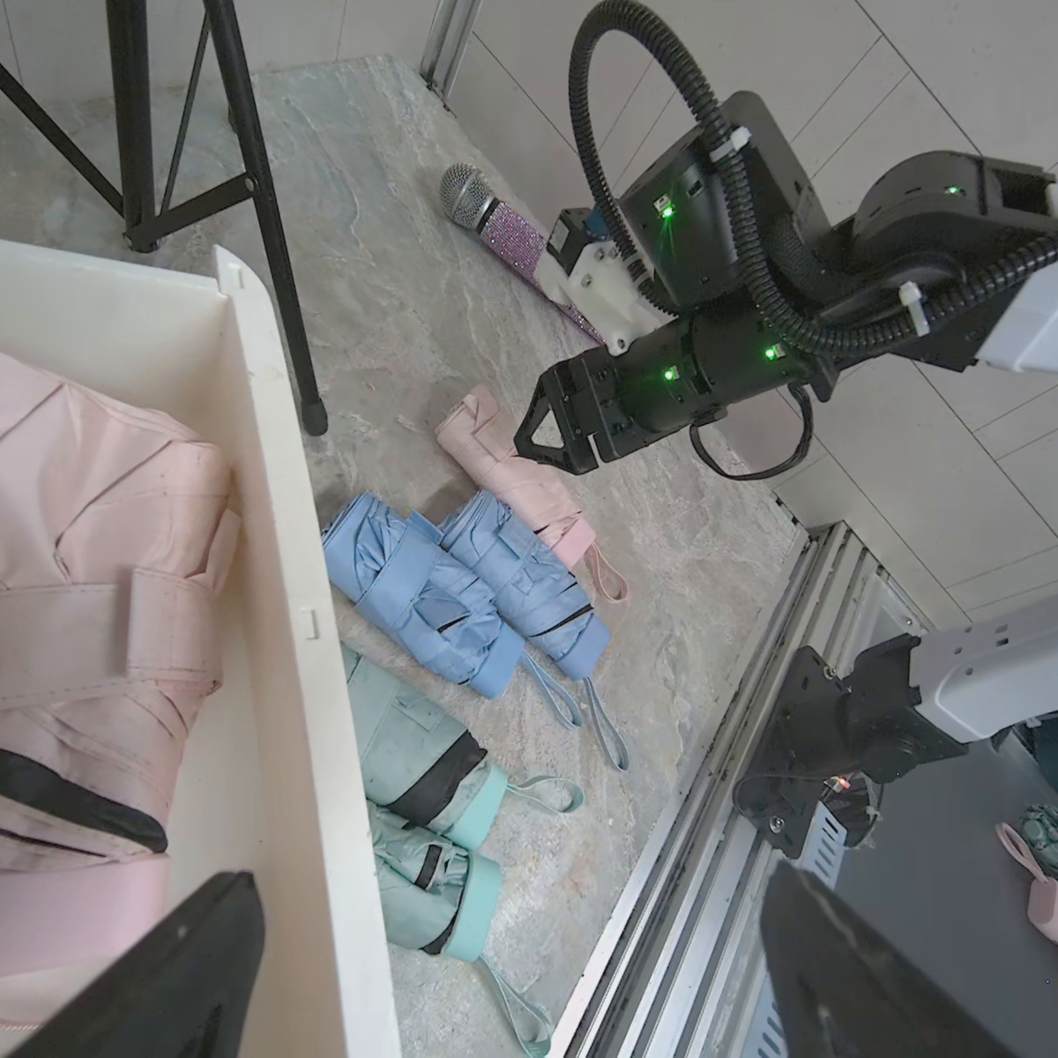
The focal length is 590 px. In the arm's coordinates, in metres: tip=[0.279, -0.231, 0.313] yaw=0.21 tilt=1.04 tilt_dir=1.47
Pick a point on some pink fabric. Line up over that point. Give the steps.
Pink fabric: at (478, 431)
Spot straight below the gripper: (376, 893)
Error right in the image ≈ 0.094 m
Error up in the image ≈ 0.305 m
Image right, in the arm's axes = (cos(yaw), sin(yaw)) = (cos(0.21), sin(0.21)) = (0.978, 0.208)
Image up, in the arm's axes = (-sin(yaw), cos(yaw)) = (-0.208, 0.978)
Move = error right · image right + error up · image up = 0.094 · (0.978, 0.208) + 0.305 · (-0.208, 0.978) = (0.028, 0.318) m
Target = tip + move = (0.279, -0.231) + (0.028, 0.318) = (0.307, 0.087) m
Length of the move = √(0.028² + 0.318²) = 0.319 m
Lined up before moving (within 0.02 m)? 0.319 ≥ 0.02, so no
